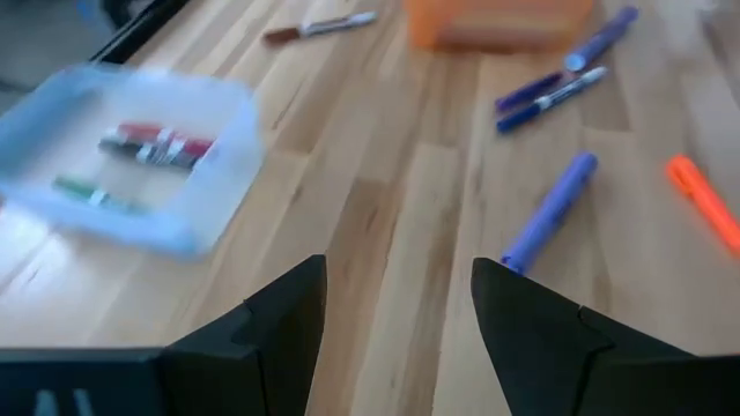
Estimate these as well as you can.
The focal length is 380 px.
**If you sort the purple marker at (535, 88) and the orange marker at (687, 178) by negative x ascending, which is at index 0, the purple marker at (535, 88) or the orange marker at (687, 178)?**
The orange marker

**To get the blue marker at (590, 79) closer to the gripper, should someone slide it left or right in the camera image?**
Left

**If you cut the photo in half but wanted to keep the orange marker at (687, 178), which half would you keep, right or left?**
Right

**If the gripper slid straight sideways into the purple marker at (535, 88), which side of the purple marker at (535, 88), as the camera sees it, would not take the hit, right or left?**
Right

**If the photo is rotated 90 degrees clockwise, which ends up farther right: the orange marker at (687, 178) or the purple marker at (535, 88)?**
The purple marker

